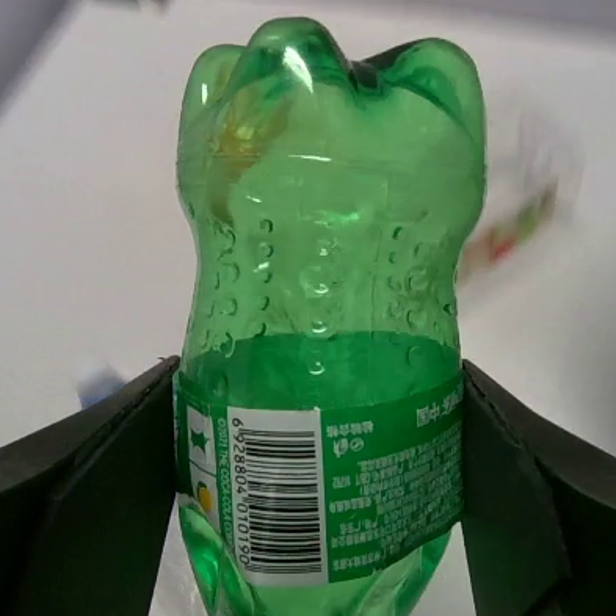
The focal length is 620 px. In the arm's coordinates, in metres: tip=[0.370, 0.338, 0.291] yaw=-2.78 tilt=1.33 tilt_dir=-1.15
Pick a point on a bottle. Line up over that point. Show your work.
Bottle: at (333, 171)
Where the gripper would land: (319, 374)
Offset right in the image ~ 0.019 m
Offset up in the image ~ 0.012 m
Image right, in the arm's axes = (cos(yaw), sin(yaw)) = (cos(-2.78), sin(-2.78)) = (-0.935, -0.354)
Image up, in the arm's axes = (-sin(yaw), cos(yaw)) = (0.354, -0.935)
Move = offset right * image right + offset up * image up = 0.019 * (-0.935, -0.354) + 0.012 * (0.354, -0.935) = (-0.014, -0.018) m
New position = tip + move = (0.370, 0.338) + (-0.014, -0.018) = (0.356, 0.320) m
Distance to move = sqrt((-0.014)**2 + (-0.018)**2) = 0.023 m
Lined up already (within 0.02 m)? 0.023 >= 0.02, so no
